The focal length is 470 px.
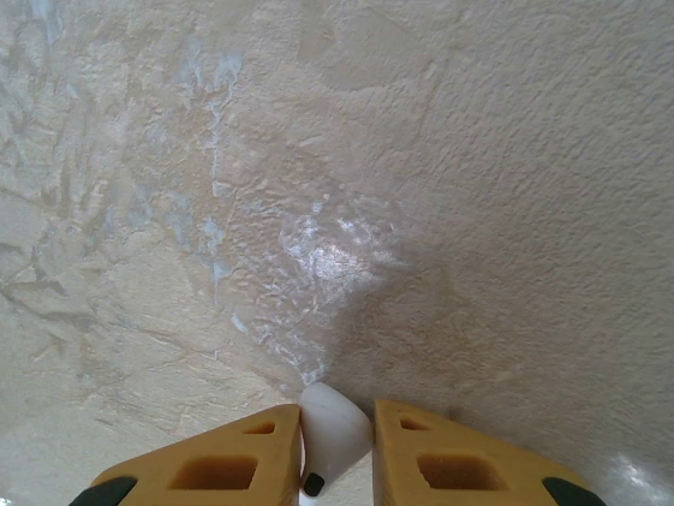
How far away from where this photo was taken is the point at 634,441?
0.073 meters

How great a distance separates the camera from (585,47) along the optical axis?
0.062 meters

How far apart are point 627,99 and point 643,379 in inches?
1.60

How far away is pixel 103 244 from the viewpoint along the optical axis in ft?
0.383

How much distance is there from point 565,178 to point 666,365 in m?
0.031

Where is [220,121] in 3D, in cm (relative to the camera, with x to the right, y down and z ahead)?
(-2.2, -2.5, 9.1)

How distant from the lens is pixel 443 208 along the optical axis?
0.076 metres

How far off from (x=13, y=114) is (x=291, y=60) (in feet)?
0.271

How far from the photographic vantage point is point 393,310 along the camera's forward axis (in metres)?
0.086

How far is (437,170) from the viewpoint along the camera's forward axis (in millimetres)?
75

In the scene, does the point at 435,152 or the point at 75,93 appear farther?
the point at 75,93

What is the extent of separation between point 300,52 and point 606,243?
0.186ft

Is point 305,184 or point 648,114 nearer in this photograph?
point 648,114

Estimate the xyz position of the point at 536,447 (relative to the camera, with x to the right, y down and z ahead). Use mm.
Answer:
(34, 33, 81)

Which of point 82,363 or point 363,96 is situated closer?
point 363,96

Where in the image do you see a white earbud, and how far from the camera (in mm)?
(337, 430), 84 mm

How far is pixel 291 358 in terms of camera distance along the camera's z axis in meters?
0.100

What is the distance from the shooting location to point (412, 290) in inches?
3.27
